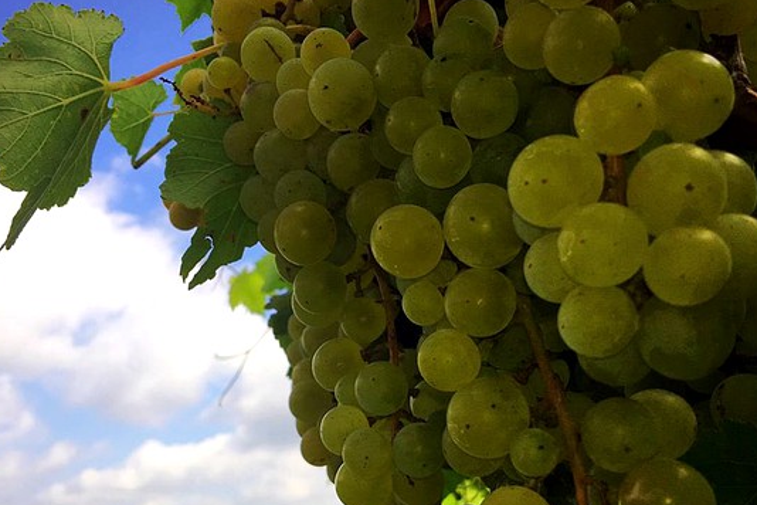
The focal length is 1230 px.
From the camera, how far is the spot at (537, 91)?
21.6 centimetres

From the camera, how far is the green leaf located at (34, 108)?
30.3 centimetres

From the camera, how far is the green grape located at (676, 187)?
18.2 centimetres

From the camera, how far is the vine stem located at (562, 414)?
19.9 centimetres

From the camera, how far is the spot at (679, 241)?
18.1 centimetres

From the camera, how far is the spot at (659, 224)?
18.5 centimetres

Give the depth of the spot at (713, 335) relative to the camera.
19.2 centimetres

